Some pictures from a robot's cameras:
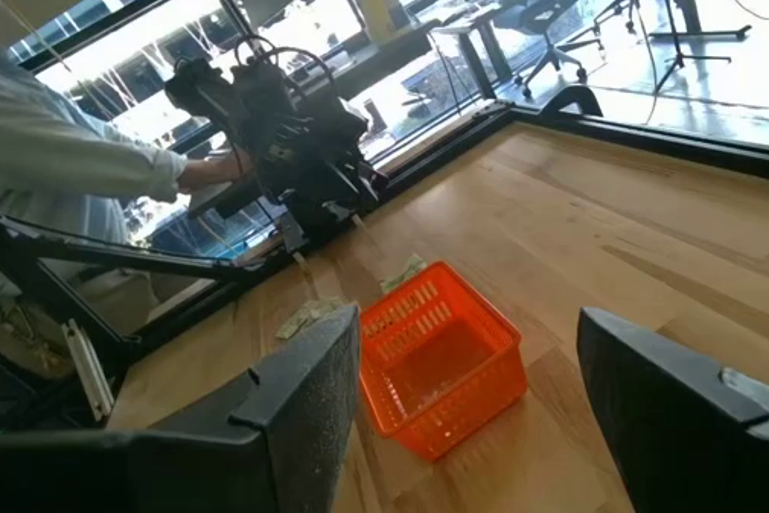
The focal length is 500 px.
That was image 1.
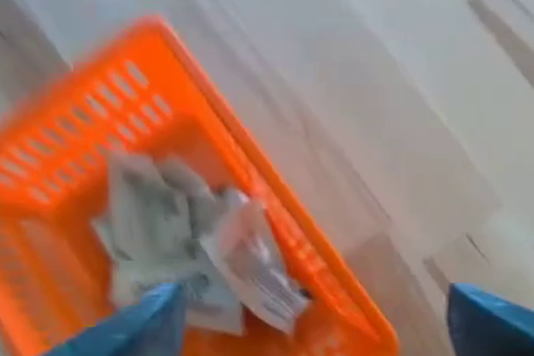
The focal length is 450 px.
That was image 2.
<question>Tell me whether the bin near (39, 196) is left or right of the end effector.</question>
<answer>Left</answer>
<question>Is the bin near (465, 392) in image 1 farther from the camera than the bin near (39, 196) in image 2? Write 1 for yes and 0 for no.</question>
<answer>1</answer>
